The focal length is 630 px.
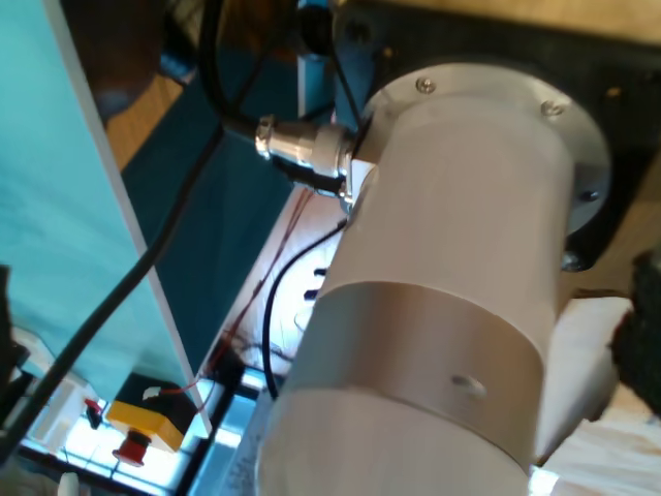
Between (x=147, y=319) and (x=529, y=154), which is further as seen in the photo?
(x=147, y=319)

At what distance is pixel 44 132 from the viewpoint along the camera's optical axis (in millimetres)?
417

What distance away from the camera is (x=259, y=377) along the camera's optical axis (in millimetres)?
2879

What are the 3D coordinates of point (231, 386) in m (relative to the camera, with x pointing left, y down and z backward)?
(0.435, 0.609, -2.850)

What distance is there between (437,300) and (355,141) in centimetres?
10.3

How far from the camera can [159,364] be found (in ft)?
2.225

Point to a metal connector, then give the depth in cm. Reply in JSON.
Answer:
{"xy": [305, 150], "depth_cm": 29.5}

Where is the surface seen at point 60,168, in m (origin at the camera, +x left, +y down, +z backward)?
(0.188, -0.058, -0.444)

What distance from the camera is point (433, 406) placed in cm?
18.5

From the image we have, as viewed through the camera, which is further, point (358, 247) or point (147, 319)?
point (147, 319)

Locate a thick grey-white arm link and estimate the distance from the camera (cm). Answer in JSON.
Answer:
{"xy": [444, 290], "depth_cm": 20.7}

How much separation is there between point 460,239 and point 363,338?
5.0 centimetres

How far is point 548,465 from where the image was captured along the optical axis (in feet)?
1.350

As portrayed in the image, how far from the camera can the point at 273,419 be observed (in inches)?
8.20

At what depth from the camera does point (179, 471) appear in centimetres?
261.1

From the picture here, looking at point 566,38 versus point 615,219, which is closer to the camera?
point 566,38

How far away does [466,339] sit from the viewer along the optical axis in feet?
0.651

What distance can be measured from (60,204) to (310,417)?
363mm

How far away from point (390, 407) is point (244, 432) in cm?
268.3
